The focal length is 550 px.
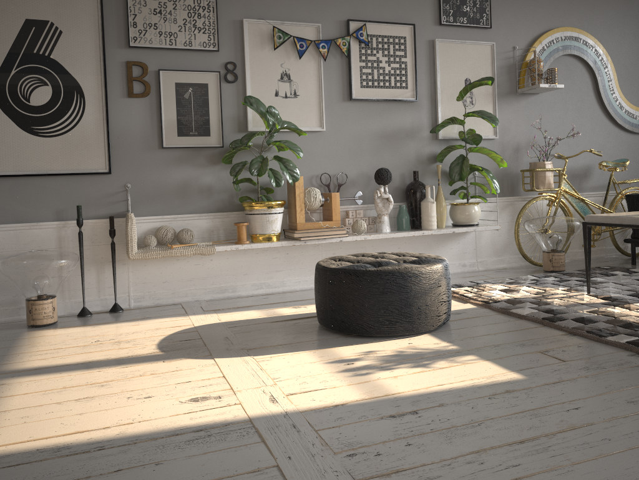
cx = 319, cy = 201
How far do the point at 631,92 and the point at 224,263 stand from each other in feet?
13.5

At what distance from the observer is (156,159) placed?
372 cm

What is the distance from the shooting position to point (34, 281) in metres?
3.10

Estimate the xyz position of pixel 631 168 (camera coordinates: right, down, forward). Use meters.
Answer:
(2.95, -0.32, 5.21)

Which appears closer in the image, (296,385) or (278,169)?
(296,385)

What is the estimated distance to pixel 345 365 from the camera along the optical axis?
7.54ft

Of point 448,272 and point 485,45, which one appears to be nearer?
point 448,272

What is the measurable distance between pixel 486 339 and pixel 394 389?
78 cm

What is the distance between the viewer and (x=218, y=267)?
12.7 ft

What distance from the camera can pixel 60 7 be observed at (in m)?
3.49

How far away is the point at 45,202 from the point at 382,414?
105 inches

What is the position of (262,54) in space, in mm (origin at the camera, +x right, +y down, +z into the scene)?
(-408, -1052, 3944)

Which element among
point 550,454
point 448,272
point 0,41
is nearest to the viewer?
point 550,454

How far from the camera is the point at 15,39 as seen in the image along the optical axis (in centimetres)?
340

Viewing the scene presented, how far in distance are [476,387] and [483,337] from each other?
67 cm

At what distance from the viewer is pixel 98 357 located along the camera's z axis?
256 centimetres

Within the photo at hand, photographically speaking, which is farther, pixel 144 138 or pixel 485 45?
pixel 485 45

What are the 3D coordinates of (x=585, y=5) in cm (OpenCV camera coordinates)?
(240, -178, 499)

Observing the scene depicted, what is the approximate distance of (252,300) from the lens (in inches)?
147

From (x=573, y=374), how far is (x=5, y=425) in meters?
2.01

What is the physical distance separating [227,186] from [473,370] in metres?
2.27

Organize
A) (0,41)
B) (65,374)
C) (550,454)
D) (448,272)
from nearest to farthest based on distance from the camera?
1. (550,454)
2. (65,374)
3. (448,272)
4. (0,41)

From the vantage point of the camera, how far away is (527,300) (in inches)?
128
